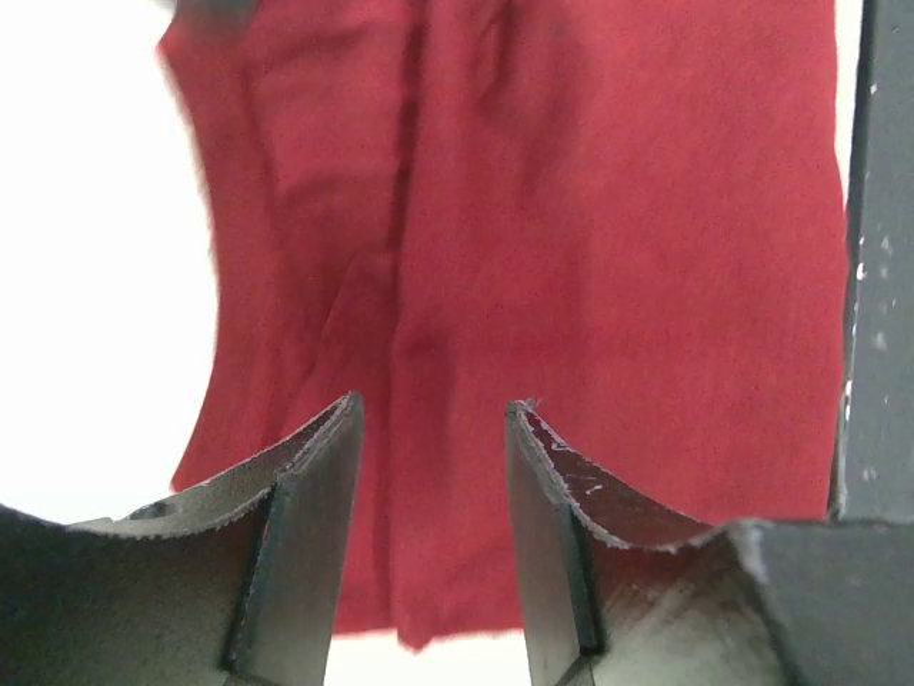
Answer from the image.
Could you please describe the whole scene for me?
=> A piece of red fabric with folds and creases lies on a bright white surface, seen from above. Dark gripper fingers reach in from the bottom edge of the view. Along the right side there is a dark grey area with small light specks.
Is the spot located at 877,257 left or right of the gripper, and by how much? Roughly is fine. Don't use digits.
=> right by nineteen centimetres
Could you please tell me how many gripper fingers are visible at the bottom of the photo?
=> Two gripper fingers.
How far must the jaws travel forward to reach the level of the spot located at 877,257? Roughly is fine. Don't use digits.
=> eleven centimetres
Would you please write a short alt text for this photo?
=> A robot gripper's view of a folded red cloth lying on a white surface.
